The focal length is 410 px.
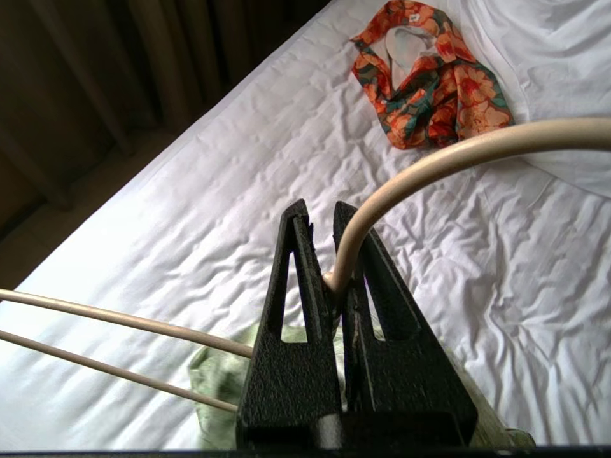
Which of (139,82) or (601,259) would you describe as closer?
(601,259)

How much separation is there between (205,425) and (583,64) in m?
0.868

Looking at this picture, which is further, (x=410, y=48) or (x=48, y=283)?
(x=410, y=48)

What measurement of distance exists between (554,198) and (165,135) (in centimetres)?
163.4

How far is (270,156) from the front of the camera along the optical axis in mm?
864

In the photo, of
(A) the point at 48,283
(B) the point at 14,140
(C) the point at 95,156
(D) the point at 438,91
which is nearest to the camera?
(A) the point at 48,283

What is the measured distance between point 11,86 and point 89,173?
1.681 feet

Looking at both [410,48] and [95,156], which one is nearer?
[410,48]

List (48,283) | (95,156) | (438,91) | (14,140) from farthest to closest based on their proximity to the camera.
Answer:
(95,156)
(14,140)
(438,91)
(48,283)

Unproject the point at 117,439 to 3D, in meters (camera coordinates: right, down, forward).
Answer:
(-0.284, 0.317, 0.603)

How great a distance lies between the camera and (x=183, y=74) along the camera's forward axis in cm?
160.4

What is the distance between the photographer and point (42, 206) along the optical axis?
5.964ft

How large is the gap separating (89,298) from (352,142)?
1.960 ft

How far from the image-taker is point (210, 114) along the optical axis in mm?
930

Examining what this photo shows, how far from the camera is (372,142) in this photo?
88.8 centimetres

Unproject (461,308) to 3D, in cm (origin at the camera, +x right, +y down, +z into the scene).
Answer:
(26.5, 13.6, 70.6)

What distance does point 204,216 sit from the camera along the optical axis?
793mm

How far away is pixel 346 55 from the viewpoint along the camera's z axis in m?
1.005

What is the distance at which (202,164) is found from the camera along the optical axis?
85.2cm

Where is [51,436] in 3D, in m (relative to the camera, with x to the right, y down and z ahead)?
(-0.386, 0.314, 0.602)

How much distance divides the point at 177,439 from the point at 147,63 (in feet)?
5.182

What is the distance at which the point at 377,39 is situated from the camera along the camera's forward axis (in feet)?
3.235

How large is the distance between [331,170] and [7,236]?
5.317ft
